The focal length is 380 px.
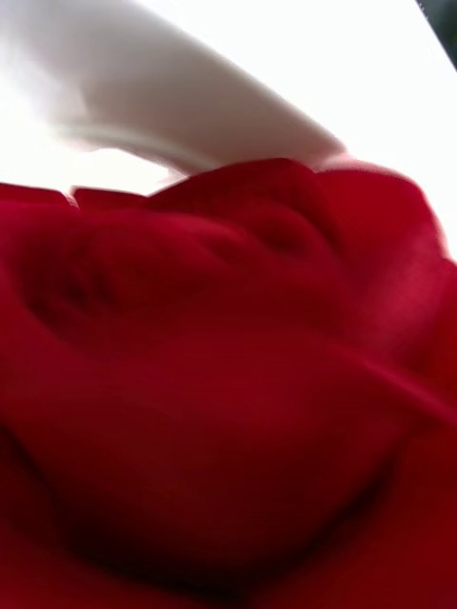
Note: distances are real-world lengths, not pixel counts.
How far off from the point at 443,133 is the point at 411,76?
0.070 metres

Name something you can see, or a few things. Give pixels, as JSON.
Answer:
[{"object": "red rose", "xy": [228, 381]}]

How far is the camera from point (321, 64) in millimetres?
200

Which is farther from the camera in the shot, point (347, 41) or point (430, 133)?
point (430, 133)

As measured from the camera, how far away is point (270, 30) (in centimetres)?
17.6

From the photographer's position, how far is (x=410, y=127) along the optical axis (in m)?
0.274

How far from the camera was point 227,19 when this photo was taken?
0.160 metres

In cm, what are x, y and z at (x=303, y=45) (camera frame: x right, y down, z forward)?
(4.1, -13.4, 18.9)

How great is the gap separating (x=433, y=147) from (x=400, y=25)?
99 mm

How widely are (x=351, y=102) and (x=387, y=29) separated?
58 mm

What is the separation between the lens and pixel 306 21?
0.188 m

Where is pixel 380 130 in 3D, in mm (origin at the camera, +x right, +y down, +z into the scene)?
(104, -116, 246)

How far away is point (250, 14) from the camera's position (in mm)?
167

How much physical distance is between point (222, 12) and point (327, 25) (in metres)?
0.072

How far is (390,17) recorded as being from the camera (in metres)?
0.232

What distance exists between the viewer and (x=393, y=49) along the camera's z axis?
0.241 meters
